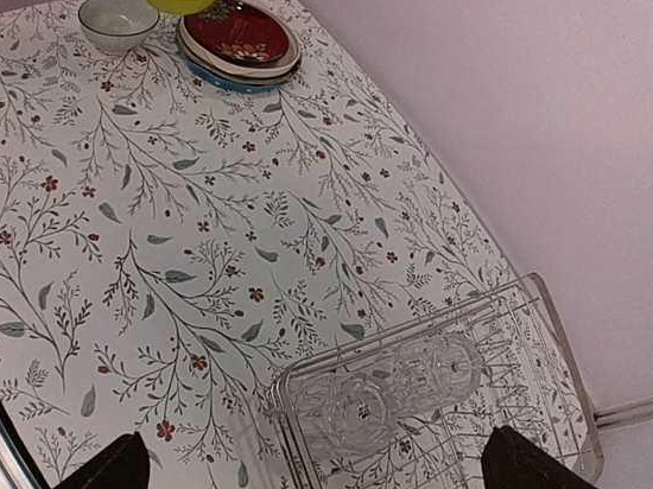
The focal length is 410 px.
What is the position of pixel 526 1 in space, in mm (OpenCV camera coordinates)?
(302, -363, 482)

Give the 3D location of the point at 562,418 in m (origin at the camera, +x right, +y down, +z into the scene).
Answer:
(0.406, 0.293, 0.568)

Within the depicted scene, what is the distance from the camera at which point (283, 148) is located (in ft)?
1.729

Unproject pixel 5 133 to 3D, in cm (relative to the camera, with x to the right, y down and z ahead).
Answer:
(-36.3, -12.9, 34.7)

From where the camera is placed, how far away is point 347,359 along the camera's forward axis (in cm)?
41.2

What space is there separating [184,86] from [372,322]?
0.393m

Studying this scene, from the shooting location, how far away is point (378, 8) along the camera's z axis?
65.2cm

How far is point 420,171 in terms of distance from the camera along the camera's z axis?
64.9cm

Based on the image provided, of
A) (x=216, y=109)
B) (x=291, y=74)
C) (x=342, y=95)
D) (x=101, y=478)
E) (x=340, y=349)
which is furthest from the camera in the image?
(x=342, y=95)

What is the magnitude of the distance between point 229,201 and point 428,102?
0.419 meters

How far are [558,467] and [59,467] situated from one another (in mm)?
361

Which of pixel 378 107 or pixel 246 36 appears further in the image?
pixel 378 107

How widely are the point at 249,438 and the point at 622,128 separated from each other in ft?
2.056

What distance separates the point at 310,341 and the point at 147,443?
198mm

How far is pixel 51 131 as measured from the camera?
14.89 inches

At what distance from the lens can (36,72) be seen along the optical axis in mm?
395

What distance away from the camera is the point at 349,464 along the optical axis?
380 mm

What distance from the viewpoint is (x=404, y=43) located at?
65.2 cm

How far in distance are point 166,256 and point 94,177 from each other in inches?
4.84

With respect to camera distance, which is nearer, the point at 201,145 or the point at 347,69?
the point at 201,145

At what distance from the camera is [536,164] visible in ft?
1.931

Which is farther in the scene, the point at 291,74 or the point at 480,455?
the point at 291,74

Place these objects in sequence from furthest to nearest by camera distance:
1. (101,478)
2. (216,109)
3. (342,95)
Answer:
(342,95), (216,109), (101,478)
